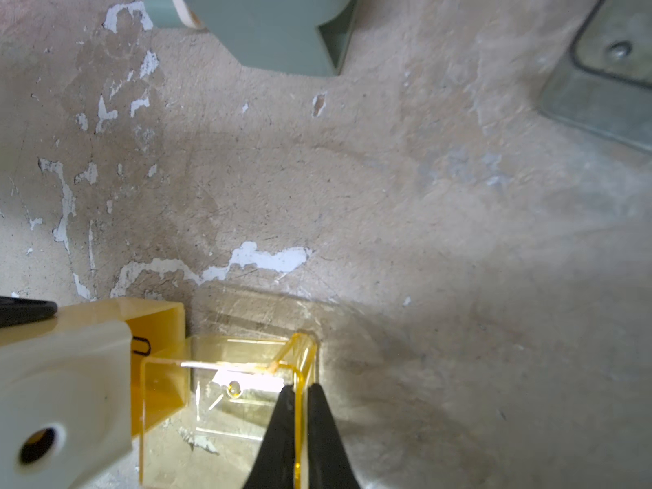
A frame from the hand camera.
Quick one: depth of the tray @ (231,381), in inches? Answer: approximately 5.0 in
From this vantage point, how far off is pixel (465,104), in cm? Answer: approximately 10.5 cm
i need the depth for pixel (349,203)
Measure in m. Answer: approximately 0.115 m
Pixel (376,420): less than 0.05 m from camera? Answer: no
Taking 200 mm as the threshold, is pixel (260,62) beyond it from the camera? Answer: no
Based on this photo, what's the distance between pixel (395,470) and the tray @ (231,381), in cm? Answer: approximately 7.6 cm
